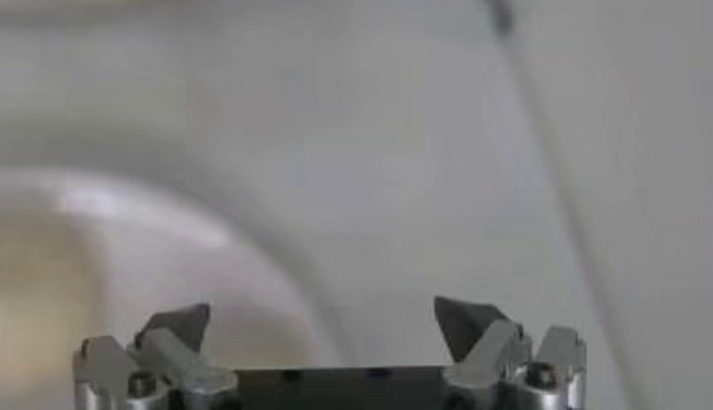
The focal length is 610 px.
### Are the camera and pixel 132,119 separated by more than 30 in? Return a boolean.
false

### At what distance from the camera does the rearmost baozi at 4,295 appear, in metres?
0.284 m

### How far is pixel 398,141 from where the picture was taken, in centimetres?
42.3 cm

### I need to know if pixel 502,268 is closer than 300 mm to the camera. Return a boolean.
false

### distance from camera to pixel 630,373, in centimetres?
42.4 cm

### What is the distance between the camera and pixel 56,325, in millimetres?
292 mm

